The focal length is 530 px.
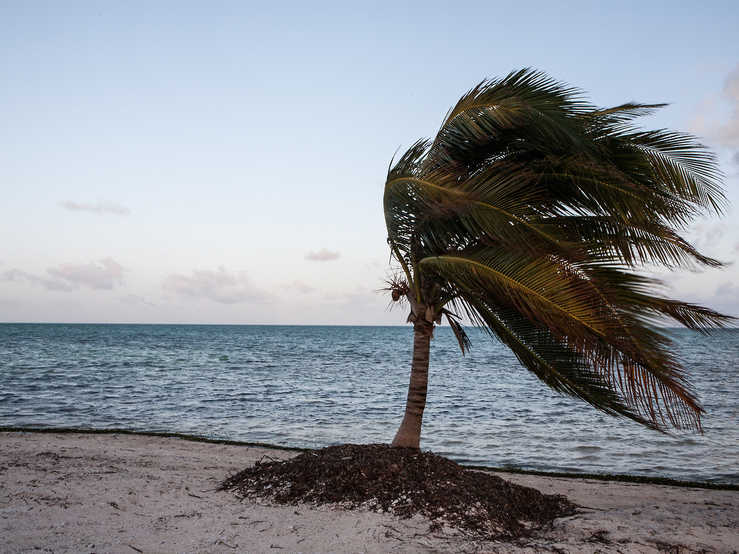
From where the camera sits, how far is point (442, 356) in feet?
154

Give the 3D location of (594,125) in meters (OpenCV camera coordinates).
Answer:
(2.39, -1.62, 5.74)

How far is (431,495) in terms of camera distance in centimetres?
520

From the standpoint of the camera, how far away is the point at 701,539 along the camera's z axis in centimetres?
449

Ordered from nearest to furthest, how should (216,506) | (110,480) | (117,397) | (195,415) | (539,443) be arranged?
1. (216,506)
2. (110,480)
3. (539,443)
4. (195,415)
5. (117,397)

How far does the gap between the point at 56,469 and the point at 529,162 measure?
733 cm

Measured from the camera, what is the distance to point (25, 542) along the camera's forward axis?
4.61 metres

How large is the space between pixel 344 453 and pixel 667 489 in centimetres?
503

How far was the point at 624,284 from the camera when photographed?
491 centimetres

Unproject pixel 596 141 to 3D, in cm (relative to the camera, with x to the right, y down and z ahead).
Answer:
(239, -143, 567)

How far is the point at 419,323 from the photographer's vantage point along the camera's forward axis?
642cm

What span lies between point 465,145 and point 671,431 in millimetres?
11612

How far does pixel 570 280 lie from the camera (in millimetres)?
4633

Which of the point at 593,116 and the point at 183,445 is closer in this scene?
the point at 593,116

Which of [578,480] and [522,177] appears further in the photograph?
[578,480]

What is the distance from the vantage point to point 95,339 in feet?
202

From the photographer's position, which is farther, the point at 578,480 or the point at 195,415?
the point at 195,415

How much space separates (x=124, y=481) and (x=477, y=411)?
36.5 feet

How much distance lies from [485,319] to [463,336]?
84 centimetres

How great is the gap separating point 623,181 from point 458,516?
3520mm

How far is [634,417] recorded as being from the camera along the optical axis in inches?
206

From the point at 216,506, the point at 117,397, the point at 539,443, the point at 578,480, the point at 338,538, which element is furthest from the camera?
the point at 117,397

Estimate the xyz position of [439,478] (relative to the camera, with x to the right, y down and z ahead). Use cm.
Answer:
(72, 209, 554)
